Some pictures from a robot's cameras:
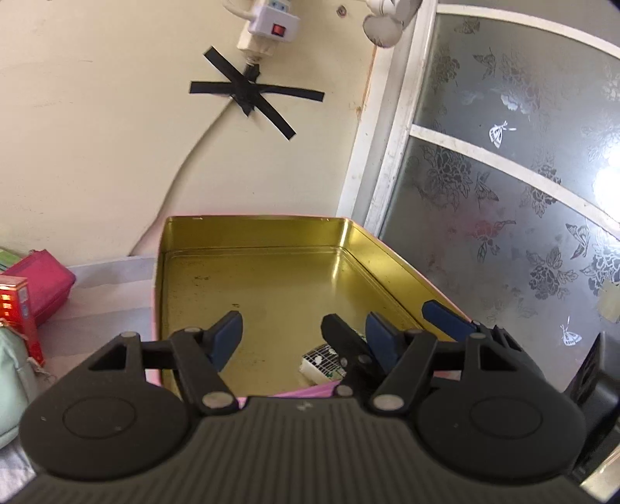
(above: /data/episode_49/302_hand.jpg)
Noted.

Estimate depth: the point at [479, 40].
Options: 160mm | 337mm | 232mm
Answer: 337mm
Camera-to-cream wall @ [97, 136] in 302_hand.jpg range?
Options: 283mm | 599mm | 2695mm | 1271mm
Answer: 283mm
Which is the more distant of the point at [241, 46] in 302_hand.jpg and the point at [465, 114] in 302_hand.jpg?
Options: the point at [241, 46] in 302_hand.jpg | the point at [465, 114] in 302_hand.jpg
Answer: the point at [465, 114] in 302_hand.jpg
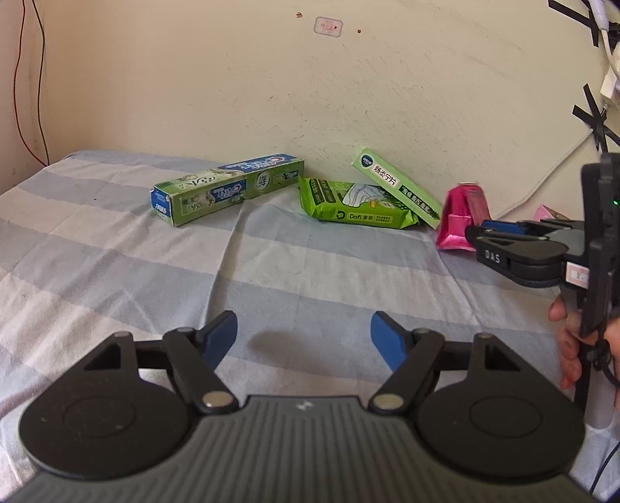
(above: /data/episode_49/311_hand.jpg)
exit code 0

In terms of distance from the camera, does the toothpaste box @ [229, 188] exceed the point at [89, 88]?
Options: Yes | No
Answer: No
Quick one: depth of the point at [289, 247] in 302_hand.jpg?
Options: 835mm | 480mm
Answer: 480mm
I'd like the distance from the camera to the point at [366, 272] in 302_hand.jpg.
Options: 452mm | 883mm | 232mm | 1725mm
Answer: 452mm
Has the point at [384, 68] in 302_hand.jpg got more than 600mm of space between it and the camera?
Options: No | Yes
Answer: No
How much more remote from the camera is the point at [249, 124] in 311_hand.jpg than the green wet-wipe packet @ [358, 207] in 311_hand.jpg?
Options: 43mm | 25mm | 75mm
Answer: 75mm
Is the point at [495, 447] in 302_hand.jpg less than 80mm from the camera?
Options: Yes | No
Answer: Yes
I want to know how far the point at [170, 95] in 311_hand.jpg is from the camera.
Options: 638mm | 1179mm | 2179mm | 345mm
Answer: 345mm
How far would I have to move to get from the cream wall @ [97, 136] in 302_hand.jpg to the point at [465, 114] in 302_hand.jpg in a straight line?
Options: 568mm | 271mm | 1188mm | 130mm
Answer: 568mm
